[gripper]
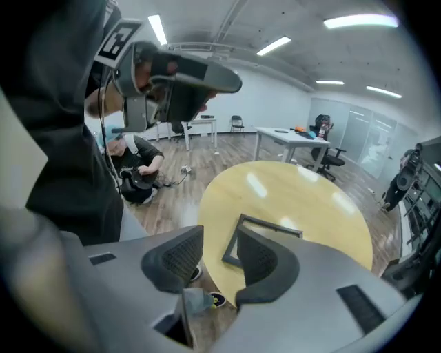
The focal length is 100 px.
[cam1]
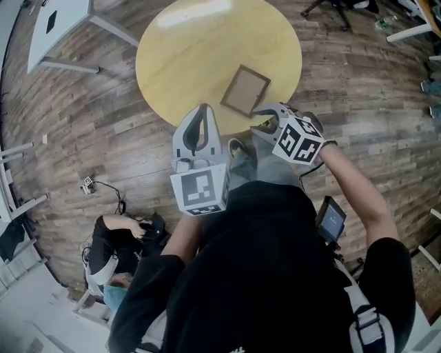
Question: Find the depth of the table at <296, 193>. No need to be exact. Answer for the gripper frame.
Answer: 32 centimetres or so.

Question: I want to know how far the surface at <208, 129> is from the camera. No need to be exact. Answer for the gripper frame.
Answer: About 404 centimetres from the camera.

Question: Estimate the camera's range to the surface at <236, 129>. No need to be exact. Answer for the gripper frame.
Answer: Maybe 433 centimetres.

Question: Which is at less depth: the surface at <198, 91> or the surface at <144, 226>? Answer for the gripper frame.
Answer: The surface at <198, 91>.

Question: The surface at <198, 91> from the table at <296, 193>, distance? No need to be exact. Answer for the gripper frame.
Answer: Roughly 40 centimetres in a straight line.

